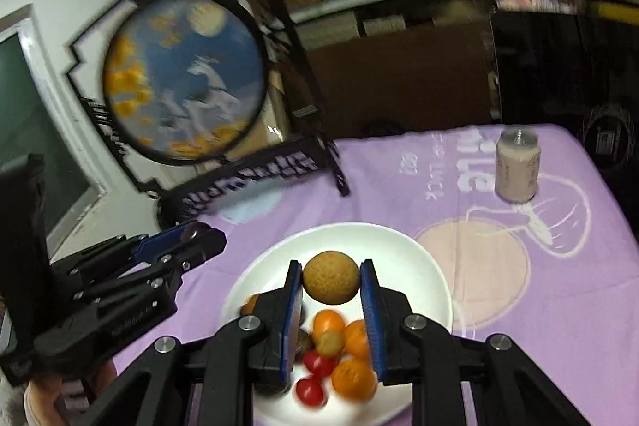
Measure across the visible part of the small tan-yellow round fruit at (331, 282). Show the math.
Real size ≈ 2.4 cm
Opposite edges: (331, 250), (331, 305)
Size in the image = 305 - 250 = 55 px
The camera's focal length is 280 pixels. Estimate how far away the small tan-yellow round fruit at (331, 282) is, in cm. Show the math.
Distance from the camera = focal length * real size / size in the image = 280 * 2.4 / 55 = 12.2 cm
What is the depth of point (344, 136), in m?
1.229
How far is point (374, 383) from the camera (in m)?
0.210
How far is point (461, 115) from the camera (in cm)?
98.5
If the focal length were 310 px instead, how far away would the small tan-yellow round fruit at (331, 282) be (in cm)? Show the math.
Distance from the camera = focal length * real size / size in the image = 310 * 2.4 / 55 = 13.5 cm
